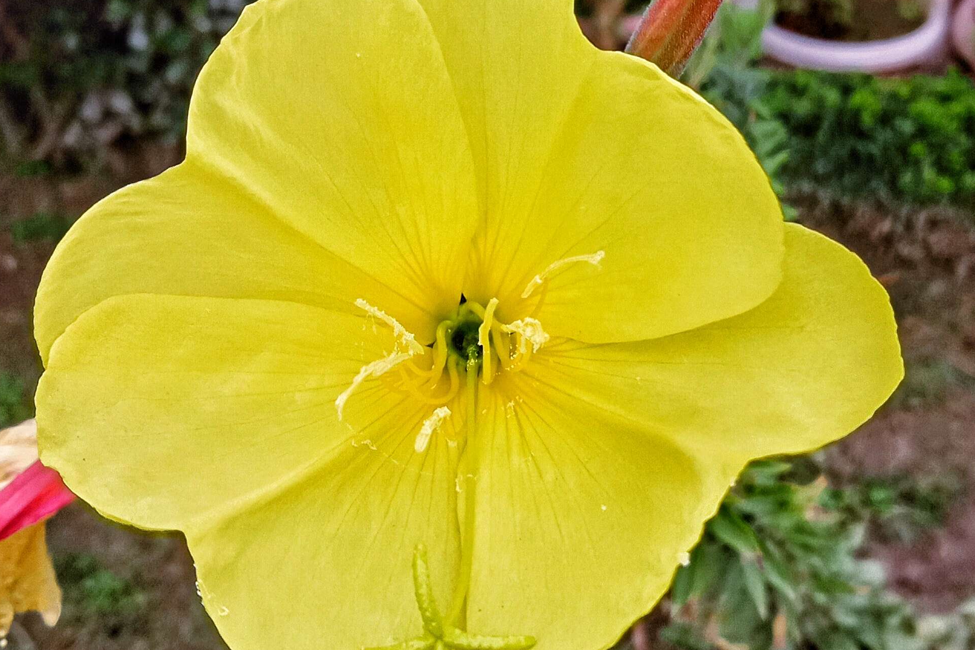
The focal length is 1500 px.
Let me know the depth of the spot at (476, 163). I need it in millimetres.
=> roughly 168 mm
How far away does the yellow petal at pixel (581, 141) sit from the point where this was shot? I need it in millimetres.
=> roughly 159 mm
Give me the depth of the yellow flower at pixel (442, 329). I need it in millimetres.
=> roughly 177 mm
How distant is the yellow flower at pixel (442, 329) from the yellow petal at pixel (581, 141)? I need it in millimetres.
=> roughly 31 mm
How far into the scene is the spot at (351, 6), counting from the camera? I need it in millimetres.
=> roughly 156 mm
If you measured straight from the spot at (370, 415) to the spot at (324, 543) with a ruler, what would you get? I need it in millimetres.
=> roughly 16 mm
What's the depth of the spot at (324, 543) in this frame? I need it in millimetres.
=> roughly 170 mm
